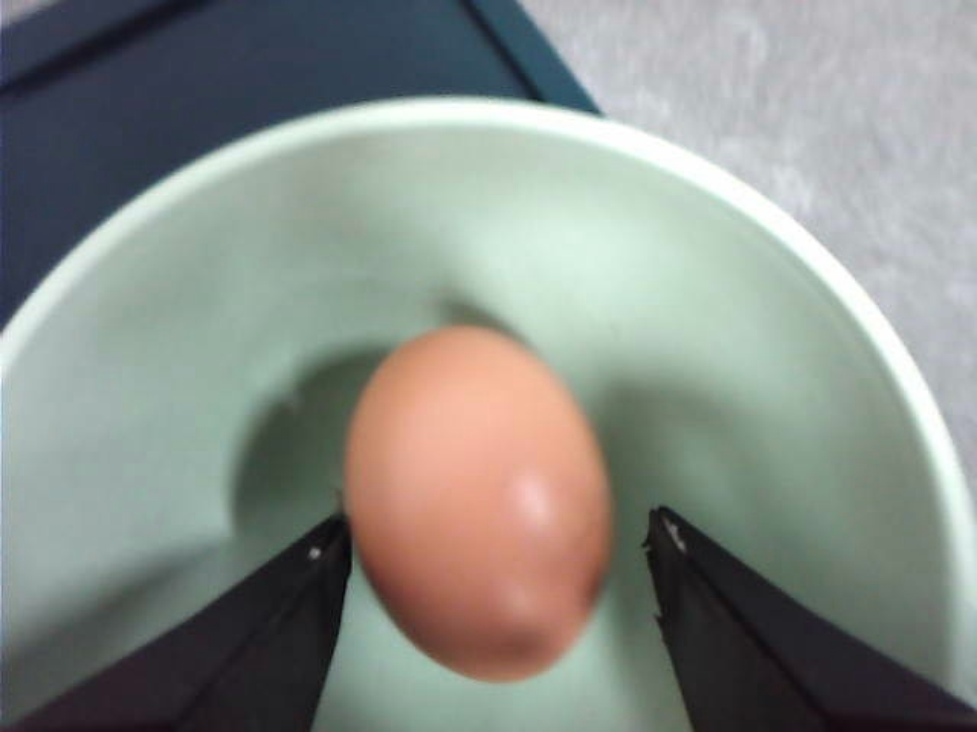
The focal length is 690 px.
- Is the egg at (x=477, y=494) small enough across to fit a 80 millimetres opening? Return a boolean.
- true
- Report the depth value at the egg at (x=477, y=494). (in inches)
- Depth: 4.1 inches.
